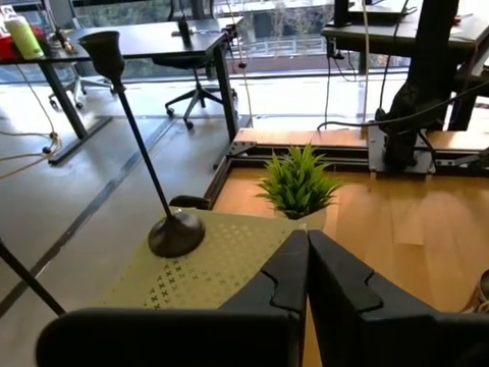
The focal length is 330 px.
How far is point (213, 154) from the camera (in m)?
2.529
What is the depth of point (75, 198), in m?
2.253
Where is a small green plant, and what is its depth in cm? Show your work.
Position in the image: (299, 188)
Edge pixels: (270, 160), (329, 203)
Size in pixels = √((329 - 270)² + (203 - 160)²) = 73 px
Actual size ≈ 11.4 cm
Distance = focal length × actual size / size in pixels = 330 × 11.4 / 73 = 51.5 cm
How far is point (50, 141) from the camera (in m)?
2.945
